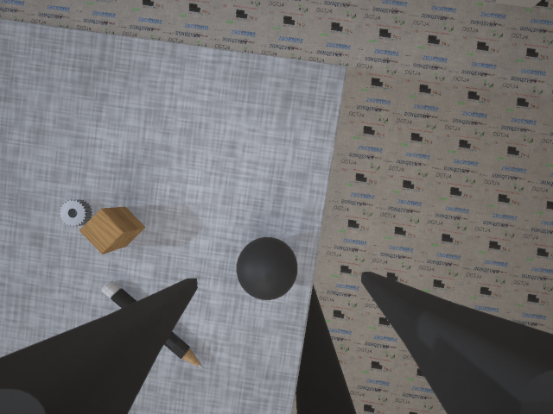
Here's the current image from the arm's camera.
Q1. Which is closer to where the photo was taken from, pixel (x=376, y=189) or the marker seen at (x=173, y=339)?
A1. The marker seen at (x=173, y=339)

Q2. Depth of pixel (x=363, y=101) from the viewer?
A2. 1016 mm

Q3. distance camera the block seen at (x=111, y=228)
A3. 224 mm

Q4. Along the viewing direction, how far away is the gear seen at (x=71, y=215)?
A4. 256 mm

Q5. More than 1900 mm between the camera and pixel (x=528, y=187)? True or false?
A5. False

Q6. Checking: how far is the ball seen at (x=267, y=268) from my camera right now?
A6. 202 mm

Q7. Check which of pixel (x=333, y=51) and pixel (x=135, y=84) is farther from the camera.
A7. Pixel (x=333, y=51)

